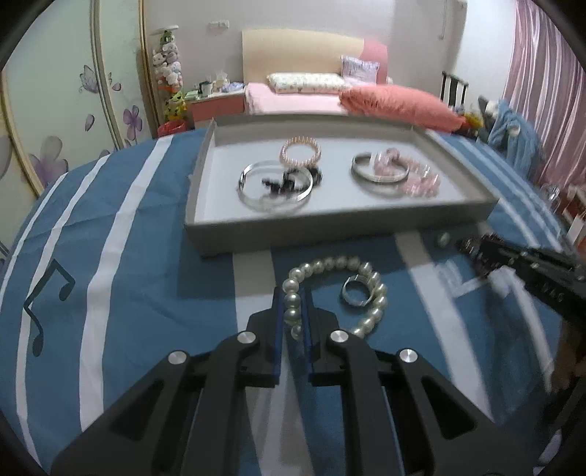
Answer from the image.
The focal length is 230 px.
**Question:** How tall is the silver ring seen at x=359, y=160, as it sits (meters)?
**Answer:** It's 0.015 metres tall.

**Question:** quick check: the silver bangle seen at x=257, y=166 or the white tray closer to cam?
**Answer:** That would be the white tray.

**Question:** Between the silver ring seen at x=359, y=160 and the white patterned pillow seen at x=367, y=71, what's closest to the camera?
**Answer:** The silver ring is nearer.

